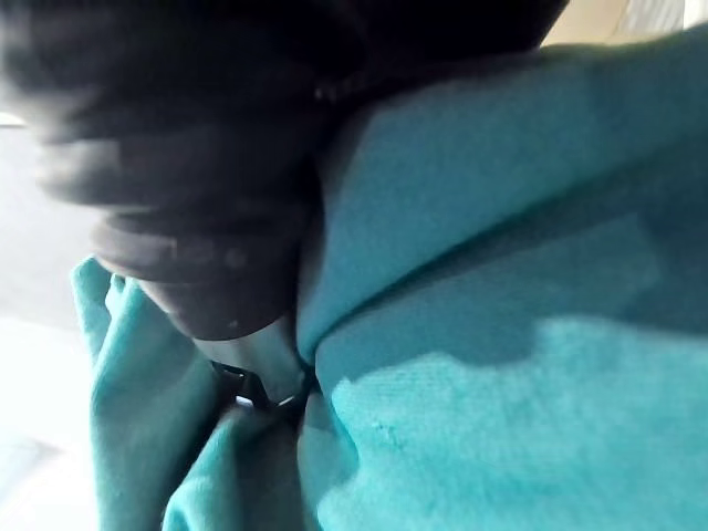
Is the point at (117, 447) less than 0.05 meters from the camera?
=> no
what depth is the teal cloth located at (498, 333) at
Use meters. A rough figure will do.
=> around 0.05 meters
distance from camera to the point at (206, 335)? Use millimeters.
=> around 71 millimeters
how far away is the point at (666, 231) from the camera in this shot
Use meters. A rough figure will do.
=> around 0.05 meters
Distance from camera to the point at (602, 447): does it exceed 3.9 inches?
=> no
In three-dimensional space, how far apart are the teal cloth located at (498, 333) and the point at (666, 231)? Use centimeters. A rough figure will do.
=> around 3 centimeters
